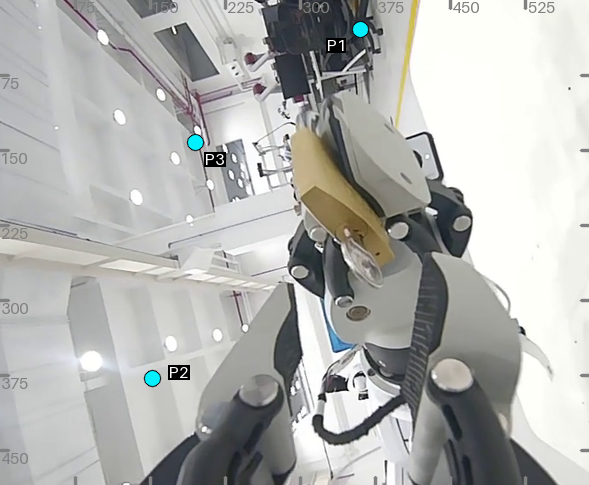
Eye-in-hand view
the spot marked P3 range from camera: 7.75 m
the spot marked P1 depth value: 4.63 m
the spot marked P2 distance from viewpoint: 5.46 m
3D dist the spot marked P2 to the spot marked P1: 4.95 m
